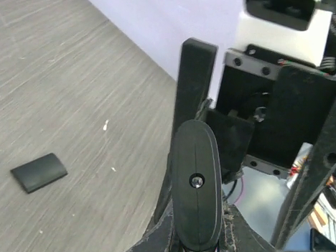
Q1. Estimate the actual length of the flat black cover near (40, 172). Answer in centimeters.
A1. 6.4 cm

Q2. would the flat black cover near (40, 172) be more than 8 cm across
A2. no

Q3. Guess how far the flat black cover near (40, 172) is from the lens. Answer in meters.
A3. 0.428 m

